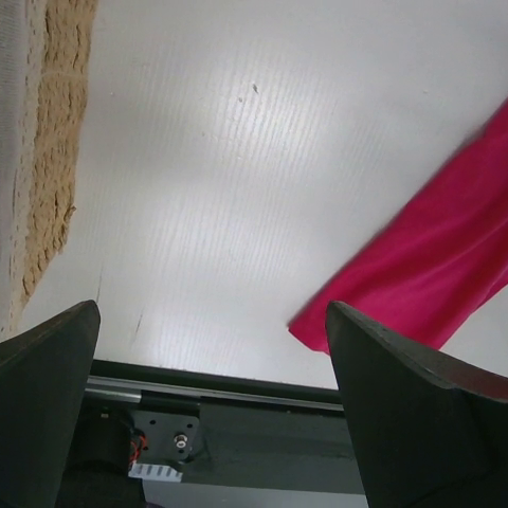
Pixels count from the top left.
> The pink cloth at (474, 228): left or right of the hand?
Right
> Does the TCP fall short of the pink cloth at (474, 228) after 70 mm along its heading?
Yes
